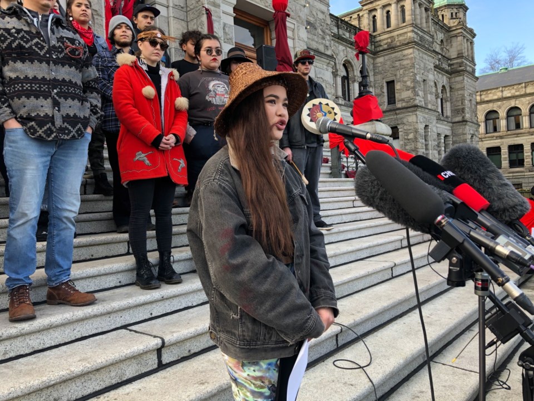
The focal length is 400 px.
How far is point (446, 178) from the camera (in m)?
1.866
